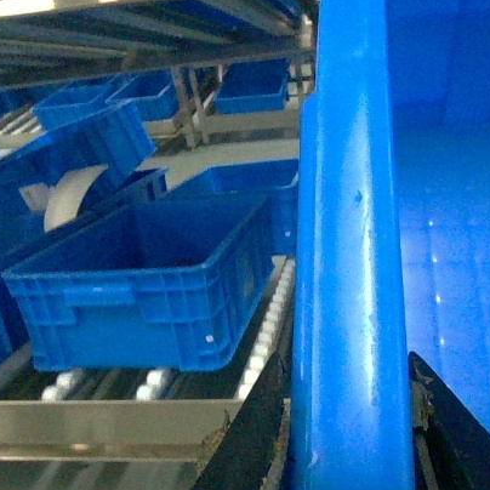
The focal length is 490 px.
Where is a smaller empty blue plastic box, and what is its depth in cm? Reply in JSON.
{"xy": [146, 279], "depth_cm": 64.9}
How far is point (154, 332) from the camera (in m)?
0.682
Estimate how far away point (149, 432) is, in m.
0.607
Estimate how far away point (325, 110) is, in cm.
9.8
